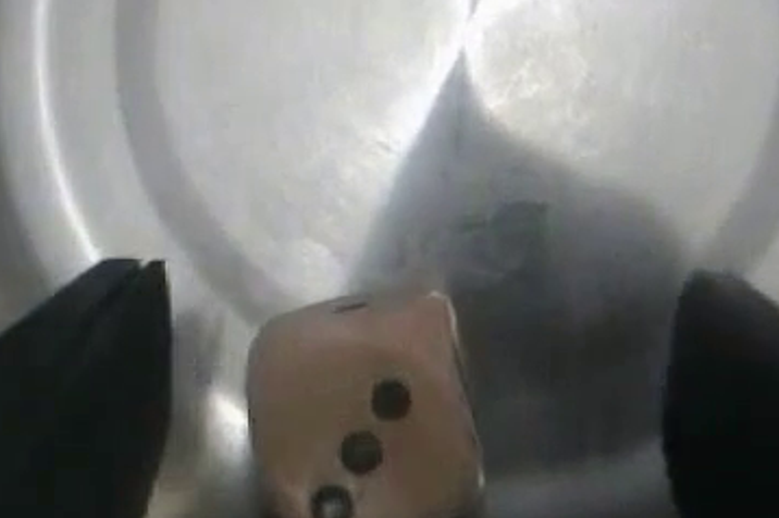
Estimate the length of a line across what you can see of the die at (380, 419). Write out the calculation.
Actual span: about 2.8 cm
Edge pixels: (250, 444), (468, 403)
Apparent span = sqrt((468 - 250)^2 + (444 - 403)^2) = 222 px
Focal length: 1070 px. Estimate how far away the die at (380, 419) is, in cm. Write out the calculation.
Depth = focal length * actual span / apparent span = 1070 * 2.8 / 222 = 13.5 cm
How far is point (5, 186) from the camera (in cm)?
15.9
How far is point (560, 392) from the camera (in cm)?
16.8
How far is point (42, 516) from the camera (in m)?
0.085
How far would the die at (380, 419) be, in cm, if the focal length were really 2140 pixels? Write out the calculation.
Depth = focal length * actual span / apparent span = 2140 * 2.8 / 222 = 27.0 cm
